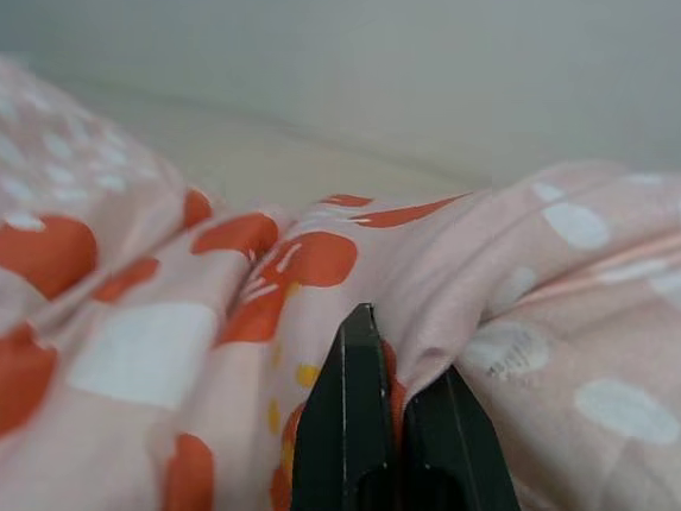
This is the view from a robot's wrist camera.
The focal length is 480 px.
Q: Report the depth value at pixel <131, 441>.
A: The camera is separated from pixel <131, 441> by 10.5 cm.
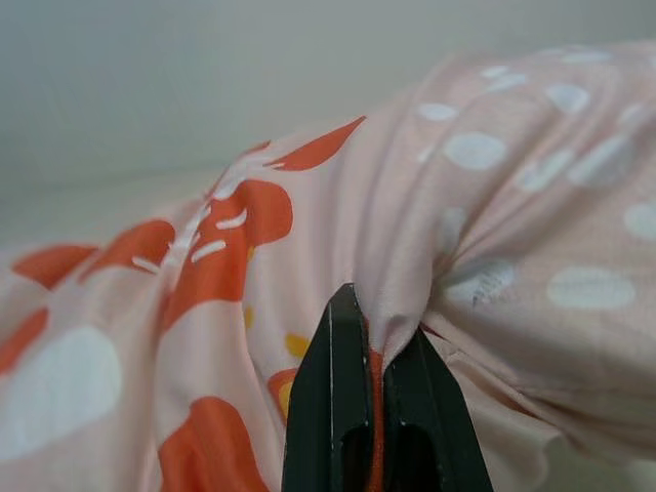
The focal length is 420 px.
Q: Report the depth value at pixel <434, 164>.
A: The camera is separated from pixel <434, 164> by 10.0 cm.
